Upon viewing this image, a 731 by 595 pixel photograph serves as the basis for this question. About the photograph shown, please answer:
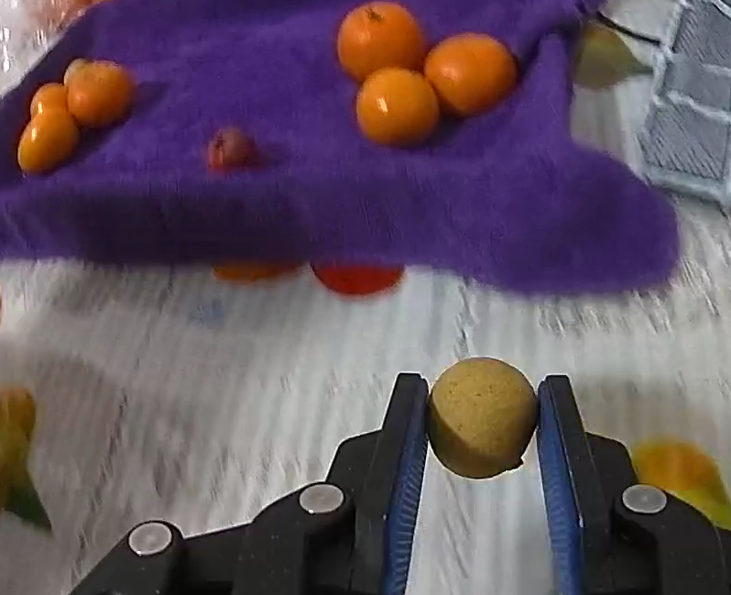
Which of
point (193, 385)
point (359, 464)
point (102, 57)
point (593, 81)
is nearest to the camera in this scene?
point (359, 464)

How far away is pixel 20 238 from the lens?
24.4 centimetres

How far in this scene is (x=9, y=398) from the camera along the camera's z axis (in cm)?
20.8

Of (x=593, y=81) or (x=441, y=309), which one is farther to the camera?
(x=593, y=81)

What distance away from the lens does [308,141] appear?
24.7cm

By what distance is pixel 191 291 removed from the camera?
0.220m

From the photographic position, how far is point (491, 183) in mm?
169

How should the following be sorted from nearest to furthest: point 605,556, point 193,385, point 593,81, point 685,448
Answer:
point 605,556 → point 685,448 → point 193,385 → point 593,81

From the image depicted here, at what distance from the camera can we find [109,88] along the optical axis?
28.3 cm

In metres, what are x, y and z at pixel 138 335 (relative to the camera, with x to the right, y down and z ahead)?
(-0.091, 0.016, 0.213)

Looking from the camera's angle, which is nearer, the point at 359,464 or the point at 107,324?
the point at 359,464

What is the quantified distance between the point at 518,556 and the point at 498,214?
0.334 ft

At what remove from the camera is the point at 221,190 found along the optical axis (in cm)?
19.7

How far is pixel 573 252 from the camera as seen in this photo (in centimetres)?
17.0

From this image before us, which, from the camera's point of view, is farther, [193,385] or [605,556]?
[193,385]

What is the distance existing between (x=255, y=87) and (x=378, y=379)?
18.4cm

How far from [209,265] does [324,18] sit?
183mm

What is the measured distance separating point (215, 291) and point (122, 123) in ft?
0.495

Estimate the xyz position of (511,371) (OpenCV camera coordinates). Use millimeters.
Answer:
(29, 15, 112)

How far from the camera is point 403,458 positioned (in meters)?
0.088

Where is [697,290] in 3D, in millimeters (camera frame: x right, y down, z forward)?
(112, -1, 168)

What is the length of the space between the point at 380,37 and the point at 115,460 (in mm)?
207
